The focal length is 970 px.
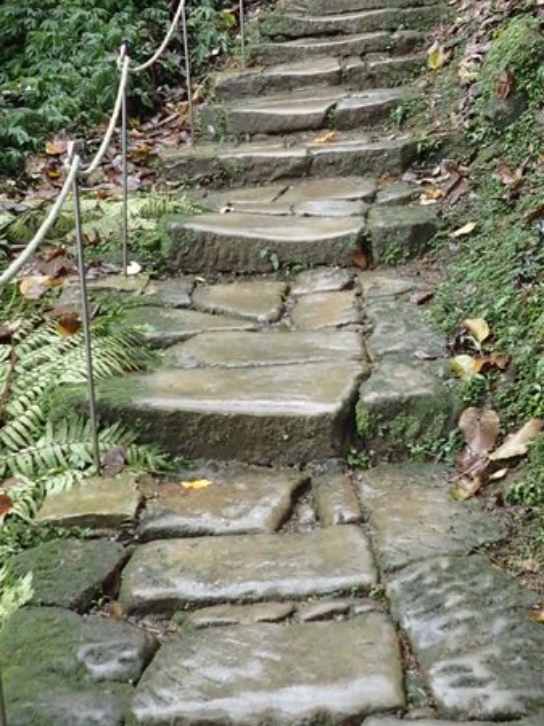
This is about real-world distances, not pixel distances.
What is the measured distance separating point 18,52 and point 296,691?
18.3 feet

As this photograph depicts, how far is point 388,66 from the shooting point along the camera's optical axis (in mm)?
6199

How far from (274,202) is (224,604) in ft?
9.41

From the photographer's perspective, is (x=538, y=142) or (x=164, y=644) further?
(x=538, y=142)

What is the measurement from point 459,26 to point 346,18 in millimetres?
1136

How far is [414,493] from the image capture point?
3198 mm

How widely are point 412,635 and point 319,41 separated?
17.4 feet

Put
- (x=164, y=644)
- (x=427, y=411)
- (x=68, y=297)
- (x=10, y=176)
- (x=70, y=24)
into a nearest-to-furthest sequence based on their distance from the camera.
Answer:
(x=164, y=644), (x=427, y=411), (x=68, y=297), (x=10, y=176), (x=70, y=24)

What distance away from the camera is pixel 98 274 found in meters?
4.57

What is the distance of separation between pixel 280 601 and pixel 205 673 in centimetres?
33

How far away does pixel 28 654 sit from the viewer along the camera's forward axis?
256 centimetres

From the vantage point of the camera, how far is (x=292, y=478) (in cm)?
332

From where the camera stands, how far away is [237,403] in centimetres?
347

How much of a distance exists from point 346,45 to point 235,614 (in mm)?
4959

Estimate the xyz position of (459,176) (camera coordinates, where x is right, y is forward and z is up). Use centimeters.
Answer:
(96, 486, 96)

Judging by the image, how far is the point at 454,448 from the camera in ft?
11.0

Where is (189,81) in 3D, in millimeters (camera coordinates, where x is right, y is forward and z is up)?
(-524, 5947, 1784)

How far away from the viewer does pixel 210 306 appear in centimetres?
431

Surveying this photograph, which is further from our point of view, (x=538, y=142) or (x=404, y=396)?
(x=538, y=142)

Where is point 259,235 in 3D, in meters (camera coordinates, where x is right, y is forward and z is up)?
(-0.06, 4.68, 0.63)

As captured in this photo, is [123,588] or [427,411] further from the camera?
[427,411]

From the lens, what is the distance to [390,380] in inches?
139

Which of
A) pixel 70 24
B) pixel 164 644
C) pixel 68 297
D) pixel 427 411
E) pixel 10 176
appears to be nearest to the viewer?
pixel 164 644
